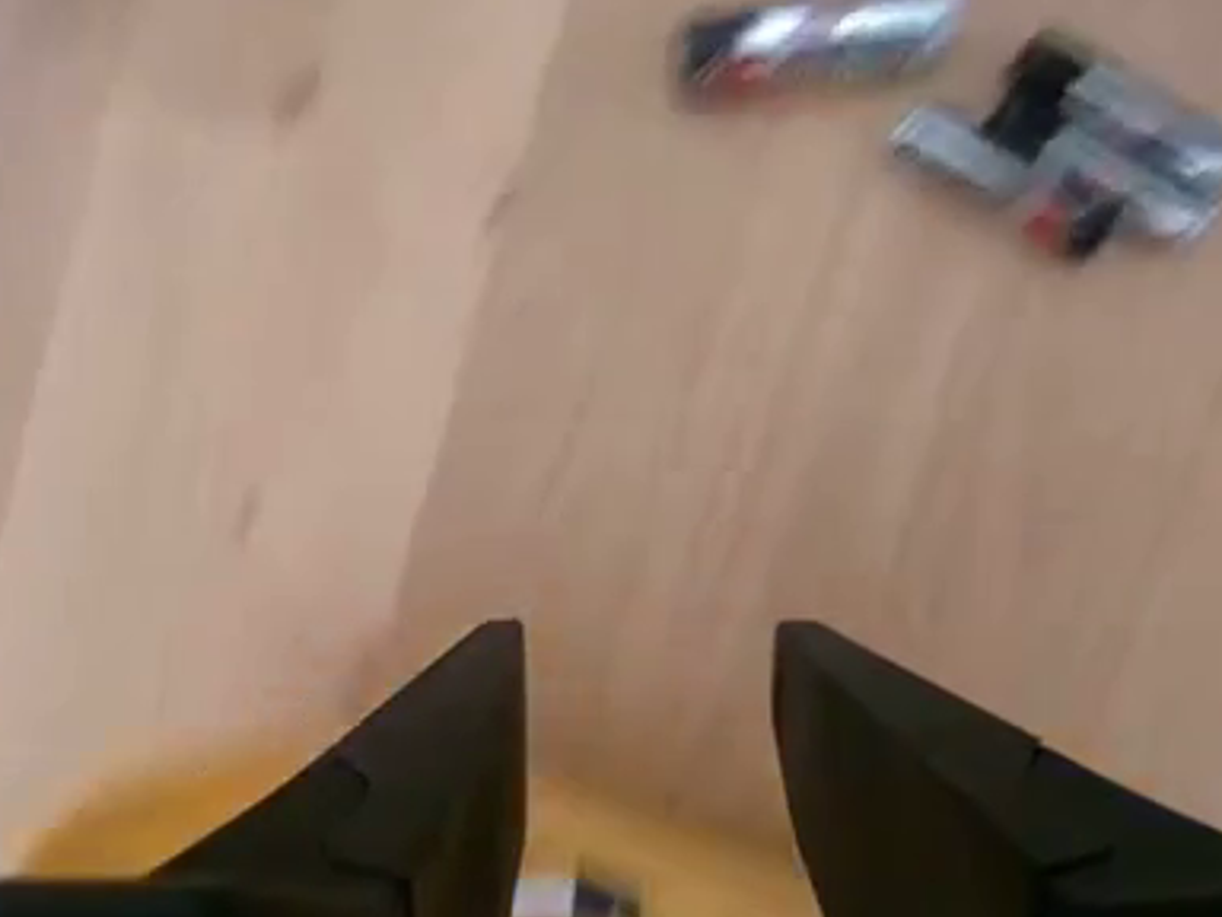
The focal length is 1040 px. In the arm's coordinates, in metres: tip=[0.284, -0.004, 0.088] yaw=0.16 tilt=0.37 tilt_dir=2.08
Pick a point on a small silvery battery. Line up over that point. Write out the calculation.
Small silvery battery: at (851, 39)
Going straight down, the gripper lands at: (690, 591)
Offset right in the image ≈ 0.030 m
Offset up in the image ≈ 0.104 m
Image right, in the arm's axes = (cos(yaw), sin(yaw)) = (cos(0.16), sin(0.16)) = (0.987, 0.159)
Image up, in the arm's axes = (-sin(yaw), cos(yaw)) = (-0.159, 0.987)
Move = offset right × image right + offset up × image up = 0.030 × (0.987, 0.159) + 0.104 × (-0.159, 0.987) = (0.013, 0.107) m
New position = tip + move = (0.284, -0.004) + (0.013, 0.107) = (0.297, 0.103) m
Distance to move = √(0.013² + 0.107²) = 0.108 m
Already lined up (within 0.02 m)? 0.108 ≥ 0.02, so no
